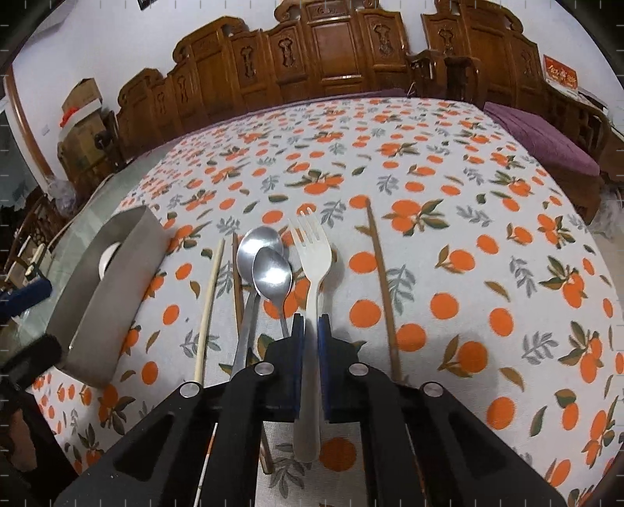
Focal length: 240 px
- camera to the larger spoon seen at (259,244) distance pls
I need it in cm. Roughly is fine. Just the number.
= 19
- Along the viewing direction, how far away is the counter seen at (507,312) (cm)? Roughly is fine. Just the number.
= 12
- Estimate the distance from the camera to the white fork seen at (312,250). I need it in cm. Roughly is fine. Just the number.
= 17
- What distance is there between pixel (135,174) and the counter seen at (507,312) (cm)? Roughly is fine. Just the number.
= 88
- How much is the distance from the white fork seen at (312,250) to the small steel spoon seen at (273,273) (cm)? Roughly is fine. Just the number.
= 3
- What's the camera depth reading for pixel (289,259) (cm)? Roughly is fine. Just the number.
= 19
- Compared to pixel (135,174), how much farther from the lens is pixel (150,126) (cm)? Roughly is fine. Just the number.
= 66
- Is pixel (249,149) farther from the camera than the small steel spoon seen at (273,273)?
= yes
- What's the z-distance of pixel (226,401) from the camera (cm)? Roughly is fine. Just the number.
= 6
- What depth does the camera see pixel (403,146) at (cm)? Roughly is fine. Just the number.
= 28
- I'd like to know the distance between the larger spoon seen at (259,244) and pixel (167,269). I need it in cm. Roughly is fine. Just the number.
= 12
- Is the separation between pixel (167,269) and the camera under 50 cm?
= yes
